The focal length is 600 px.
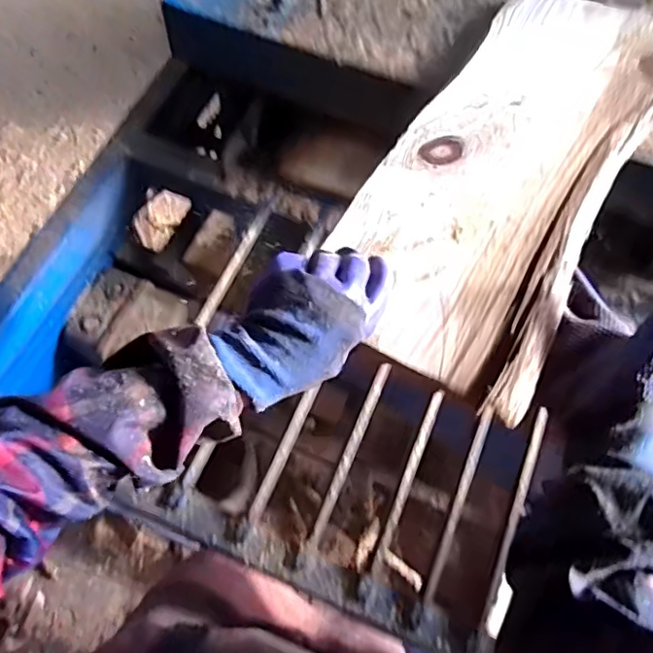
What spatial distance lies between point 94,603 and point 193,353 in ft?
3.989

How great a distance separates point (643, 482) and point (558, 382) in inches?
4.01

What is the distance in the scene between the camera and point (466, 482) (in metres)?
0.621

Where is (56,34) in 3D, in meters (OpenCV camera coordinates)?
(-0.998, -1.081, 2.156)

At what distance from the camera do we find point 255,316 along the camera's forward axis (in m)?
0.436

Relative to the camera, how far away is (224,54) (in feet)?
2.517

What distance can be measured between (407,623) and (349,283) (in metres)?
0.340

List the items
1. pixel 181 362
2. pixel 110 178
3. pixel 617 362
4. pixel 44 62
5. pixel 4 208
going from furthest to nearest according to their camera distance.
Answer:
pixel 44 62 → pixel 4 208 → pixel 110 178 → pixel 617 362 → pixel 181 362

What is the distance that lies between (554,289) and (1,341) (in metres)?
0.592

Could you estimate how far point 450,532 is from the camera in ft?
1.956

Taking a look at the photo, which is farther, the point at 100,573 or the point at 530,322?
the point at 100,573

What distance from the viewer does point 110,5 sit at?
2236 millimetres

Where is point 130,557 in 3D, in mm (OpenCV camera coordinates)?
(-460, 542, 1383)

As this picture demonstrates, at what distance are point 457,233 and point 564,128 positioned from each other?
0.169 m

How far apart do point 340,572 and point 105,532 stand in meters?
1.020

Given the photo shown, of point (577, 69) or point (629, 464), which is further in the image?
point (577, 69)

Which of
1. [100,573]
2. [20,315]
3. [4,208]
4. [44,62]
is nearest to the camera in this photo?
[20,315]

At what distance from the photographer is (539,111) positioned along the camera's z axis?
1.979ft

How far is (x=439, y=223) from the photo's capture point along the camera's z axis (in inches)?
21.04

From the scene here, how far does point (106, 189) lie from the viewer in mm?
776

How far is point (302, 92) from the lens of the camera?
0.807m

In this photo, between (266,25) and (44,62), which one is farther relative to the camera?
(44,62)

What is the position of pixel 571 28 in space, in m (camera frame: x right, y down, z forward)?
(0.271, -0.329, 0.674)
